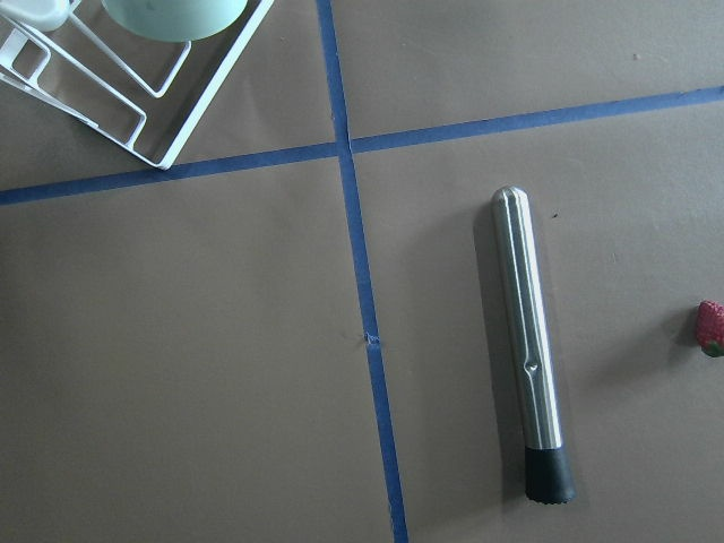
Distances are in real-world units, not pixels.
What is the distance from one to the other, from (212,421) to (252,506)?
0.07 metres

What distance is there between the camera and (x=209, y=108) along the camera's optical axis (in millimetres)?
357

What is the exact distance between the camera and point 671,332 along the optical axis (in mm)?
361

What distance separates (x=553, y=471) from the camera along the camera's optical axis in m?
0.34

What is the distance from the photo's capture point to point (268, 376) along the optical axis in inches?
14.21

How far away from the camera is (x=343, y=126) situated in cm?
35.8

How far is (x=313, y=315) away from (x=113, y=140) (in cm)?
17.7

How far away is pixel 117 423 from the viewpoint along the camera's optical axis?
1.183 ft

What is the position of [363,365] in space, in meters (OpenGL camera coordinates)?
(0.001, -0.063, -0.361)

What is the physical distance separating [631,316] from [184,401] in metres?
0.31

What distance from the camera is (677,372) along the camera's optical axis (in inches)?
14.23

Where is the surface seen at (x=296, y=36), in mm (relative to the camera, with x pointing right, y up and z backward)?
(-44, 161, -356)

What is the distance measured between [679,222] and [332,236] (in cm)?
23.8

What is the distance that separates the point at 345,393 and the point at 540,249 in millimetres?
166

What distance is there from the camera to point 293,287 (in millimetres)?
360

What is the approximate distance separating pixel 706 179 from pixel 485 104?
16.0 centimetres

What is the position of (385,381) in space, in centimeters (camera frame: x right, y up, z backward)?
(1.6, -7.4, -36.1)

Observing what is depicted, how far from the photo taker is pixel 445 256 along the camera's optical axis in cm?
36.0
